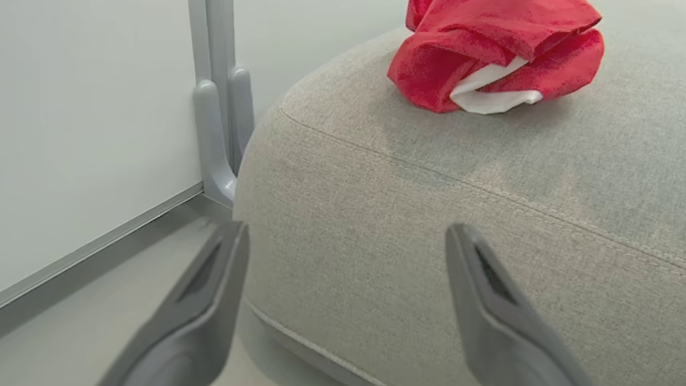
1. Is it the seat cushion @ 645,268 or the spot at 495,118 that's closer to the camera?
the seat cushion @ 645,268
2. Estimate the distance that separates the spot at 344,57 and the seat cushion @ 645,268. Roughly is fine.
approximately 330 mm
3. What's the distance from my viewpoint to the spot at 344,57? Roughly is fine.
approximately 505 mm
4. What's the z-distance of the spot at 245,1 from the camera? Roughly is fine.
approximately 701 mm
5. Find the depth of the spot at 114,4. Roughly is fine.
approximately 537 mm
